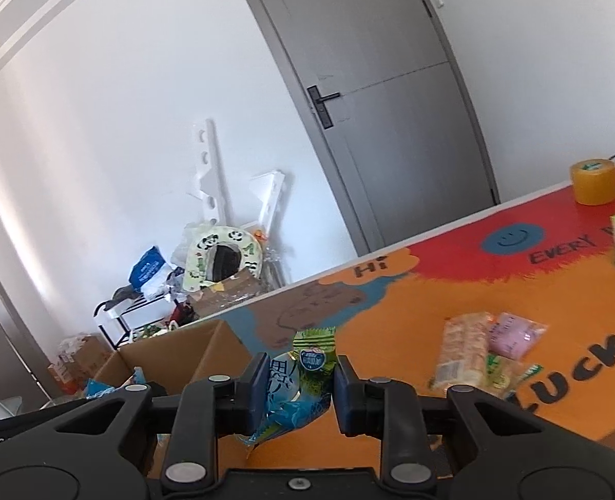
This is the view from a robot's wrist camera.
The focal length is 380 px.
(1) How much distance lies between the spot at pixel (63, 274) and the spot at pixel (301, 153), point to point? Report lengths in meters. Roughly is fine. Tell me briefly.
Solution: I get 1.7 m.
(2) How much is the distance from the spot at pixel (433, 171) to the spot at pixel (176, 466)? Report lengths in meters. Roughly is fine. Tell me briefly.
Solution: Looks like 2.0 m.
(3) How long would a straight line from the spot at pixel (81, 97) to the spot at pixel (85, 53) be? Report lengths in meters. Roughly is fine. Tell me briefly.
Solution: roughly 0.3 m
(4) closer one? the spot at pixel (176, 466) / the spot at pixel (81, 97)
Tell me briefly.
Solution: The spot at pixel (176, 466) is closer.
